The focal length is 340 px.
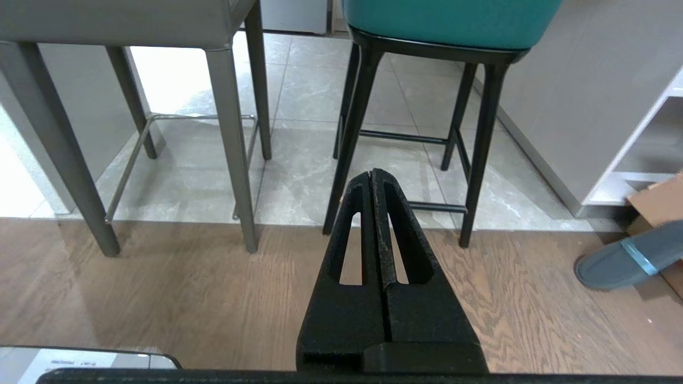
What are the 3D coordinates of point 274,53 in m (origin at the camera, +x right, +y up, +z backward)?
(-0.400, 0.811, -1.988)

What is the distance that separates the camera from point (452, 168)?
1268 mm

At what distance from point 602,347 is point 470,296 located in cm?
30.2

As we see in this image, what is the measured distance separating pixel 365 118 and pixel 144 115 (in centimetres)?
84.3

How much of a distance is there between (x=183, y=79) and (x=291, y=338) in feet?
4.544

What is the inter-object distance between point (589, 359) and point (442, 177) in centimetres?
66.0

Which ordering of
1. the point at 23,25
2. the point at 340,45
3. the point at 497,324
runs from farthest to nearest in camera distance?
1. the point at 340,45
2. the point at 497,324
3. the point at 23,25

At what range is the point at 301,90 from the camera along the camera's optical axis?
1648mm

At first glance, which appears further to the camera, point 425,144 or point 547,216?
point 425,144

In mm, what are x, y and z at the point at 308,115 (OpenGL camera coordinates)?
(-149, 332, -1476)

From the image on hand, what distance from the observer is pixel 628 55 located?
86.0 centimetres

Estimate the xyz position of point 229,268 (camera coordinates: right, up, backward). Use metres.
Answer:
(-0.289, -0.191, -0.871)

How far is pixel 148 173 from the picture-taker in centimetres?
110.2

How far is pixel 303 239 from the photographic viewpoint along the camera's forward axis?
3.151 feet

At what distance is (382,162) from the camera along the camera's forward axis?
1.271 meters

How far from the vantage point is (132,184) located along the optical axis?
1061 millimetres

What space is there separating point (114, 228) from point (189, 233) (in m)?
0.201

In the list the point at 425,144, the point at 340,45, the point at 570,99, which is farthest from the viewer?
the point at 340,45

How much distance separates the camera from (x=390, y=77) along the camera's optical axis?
185.9cm

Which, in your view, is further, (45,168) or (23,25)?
(45,168)

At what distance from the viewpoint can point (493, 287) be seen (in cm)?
88.6

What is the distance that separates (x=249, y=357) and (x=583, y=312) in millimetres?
808
